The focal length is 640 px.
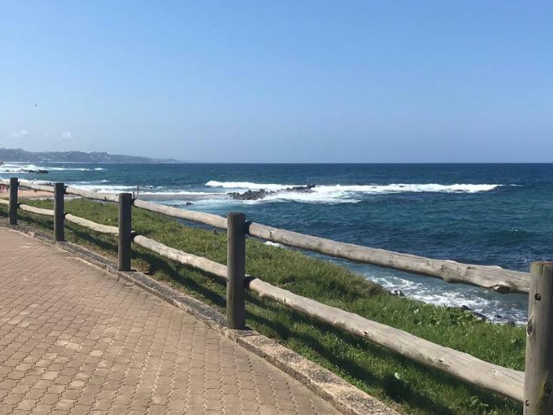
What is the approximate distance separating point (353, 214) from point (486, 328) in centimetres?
3125

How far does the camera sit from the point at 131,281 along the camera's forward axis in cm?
904

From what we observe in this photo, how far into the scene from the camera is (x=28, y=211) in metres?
14.5

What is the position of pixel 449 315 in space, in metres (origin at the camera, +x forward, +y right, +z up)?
(8.16, 2.21, -1.39)

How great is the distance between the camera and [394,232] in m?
29.6

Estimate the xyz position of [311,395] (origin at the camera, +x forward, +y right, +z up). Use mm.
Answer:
(4971, 272, -1481)

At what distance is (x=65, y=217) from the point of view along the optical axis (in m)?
12.6

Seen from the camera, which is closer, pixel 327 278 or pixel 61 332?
pixel 61 332

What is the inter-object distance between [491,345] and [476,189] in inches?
2507

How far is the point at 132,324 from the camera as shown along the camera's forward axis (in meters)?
6.84

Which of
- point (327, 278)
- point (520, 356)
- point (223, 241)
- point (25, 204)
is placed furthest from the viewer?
point (25, 204)

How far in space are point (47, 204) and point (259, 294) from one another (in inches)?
487

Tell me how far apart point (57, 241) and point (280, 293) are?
7679 millimetres

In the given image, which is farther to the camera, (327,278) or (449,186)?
(449,186)

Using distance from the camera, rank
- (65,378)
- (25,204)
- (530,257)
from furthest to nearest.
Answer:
(530,257)
(25,204)
(65,378)

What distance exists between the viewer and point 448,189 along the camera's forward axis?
67.6m

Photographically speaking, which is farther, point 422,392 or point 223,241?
point 223,241

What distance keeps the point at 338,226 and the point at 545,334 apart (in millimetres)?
28171

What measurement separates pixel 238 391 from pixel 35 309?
3361mm

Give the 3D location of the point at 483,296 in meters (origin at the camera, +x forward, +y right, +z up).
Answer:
(14.96, 4.86, -2.09)

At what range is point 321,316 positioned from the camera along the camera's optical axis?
549 centimetres

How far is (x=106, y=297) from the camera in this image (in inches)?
319

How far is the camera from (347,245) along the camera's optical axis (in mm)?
5583
